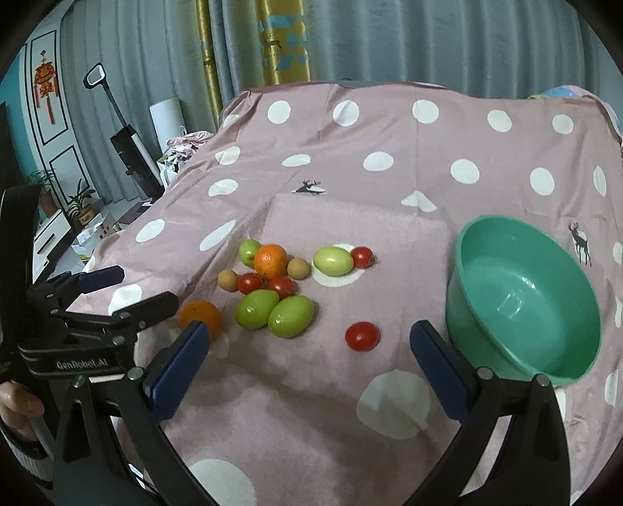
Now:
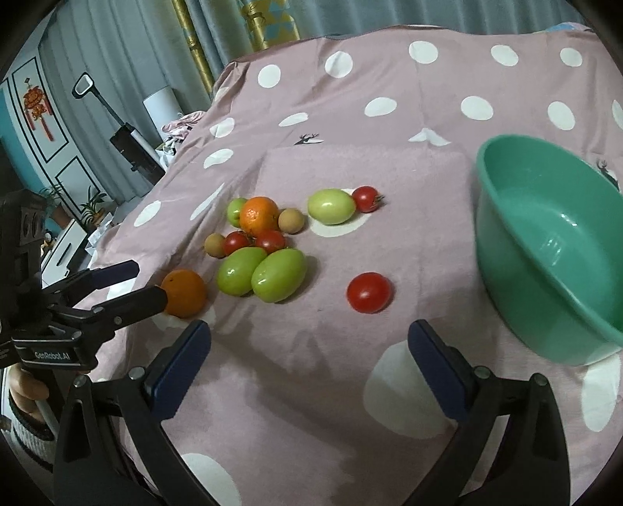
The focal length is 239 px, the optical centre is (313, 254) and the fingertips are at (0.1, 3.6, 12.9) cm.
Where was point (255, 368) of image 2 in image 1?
[276, 390]
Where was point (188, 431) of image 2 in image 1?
[209, 440]
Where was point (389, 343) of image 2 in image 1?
[375, 374]
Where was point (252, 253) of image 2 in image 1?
[268, 296]
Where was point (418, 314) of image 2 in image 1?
[398, 355]
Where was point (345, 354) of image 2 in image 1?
[342, 380]
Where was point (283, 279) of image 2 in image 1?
[295, 321]
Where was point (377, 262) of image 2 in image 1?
[368, 312]
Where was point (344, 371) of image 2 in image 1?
[341, 394]
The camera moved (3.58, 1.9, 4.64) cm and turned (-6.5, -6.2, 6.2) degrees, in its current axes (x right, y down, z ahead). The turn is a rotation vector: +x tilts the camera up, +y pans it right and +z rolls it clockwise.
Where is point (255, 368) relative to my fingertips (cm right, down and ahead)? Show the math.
Match in image 1: (276, 390)
Lens distortion: significant, but it mostly cancels in the depth
With the camera's turn undone = (276, 390) rotated by (6.5, 6.2, -6.2) degrees = (316, 357)
Disparity in x = 316 − 255 = 61 px
Pixels from centre = 316 − 313 = 3 px
Depth = (focal length × move right − pixels from centre × move ahead) ÷ disparity = (239 × 3.58 − 3 × 4.64) ÷ 61 = (855.62 − 13.92) ÷ 61 = 841.7 ÷ 61 = 13.8 cm
Right of the camera ≈ -3.7 cm
Down from the camera ≈ 7.3 cm
Offset = (right, down, depth) − fingertips = (-3.7, 7.3, 13.8) − (0.1, 3.6, 12.9) = (-3.8, 3.7, 0.9) cm
Would the fingertips close on that exact spot? no
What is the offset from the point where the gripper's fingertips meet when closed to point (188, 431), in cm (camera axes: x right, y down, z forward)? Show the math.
Match in image 1: (209, 440)
Lens distortion: too large to triangulate
Depth ≈ 12.2 cm
Right of the camera ≈ -9.2 cm
Down from the camera ≈ 13.1 cm
Offset = (right, down, depth) − fingertips = (-9.2, 13.1, 12.2) − (0.1, 3.6, 12.9) = (-9.3, 9.5, -0.7) cm
Would the fingertips close on that exact spot? no
